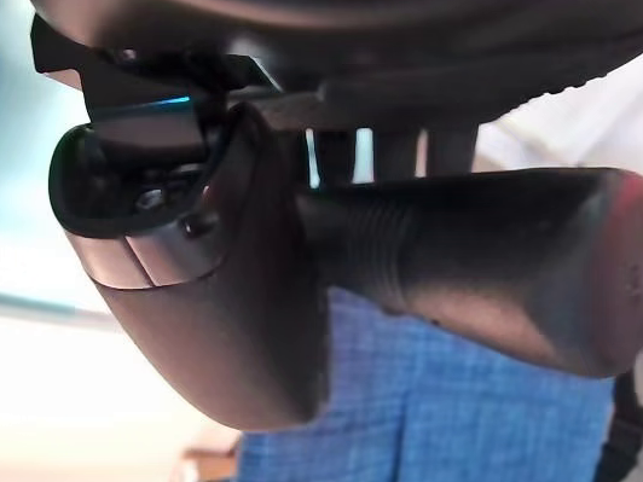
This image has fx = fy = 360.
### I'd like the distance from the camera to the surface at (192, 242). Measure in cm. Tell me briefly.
Estimated at 5.7 cm.

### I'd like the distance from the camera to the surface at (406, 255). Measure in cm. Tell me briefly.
Estimated at 7.7 cm.

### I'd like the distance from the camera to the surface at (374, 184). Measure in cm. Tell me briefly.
Estimated at 9.4 cm.

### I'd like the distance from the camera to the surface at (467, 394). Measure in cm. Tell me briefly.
Estimated at 25.3 cm.

